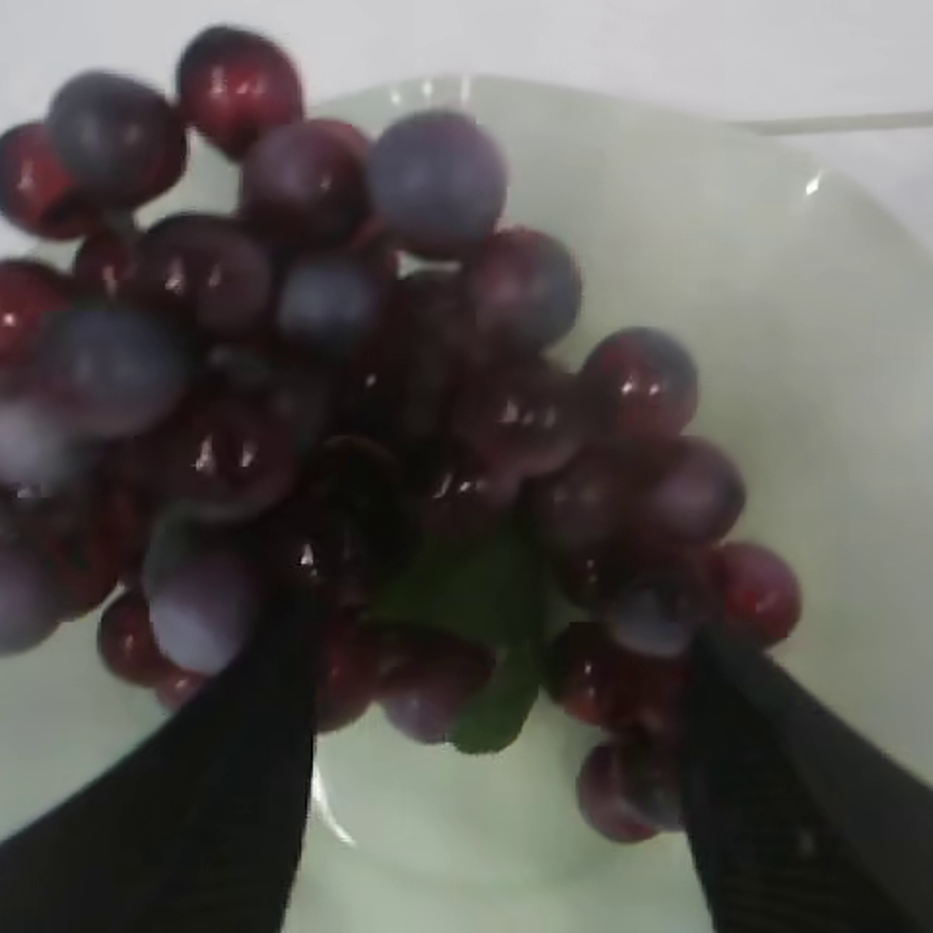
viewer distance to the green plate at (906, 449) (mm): 182
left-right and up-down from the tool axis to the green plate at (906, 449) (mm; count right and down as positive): 79, -5
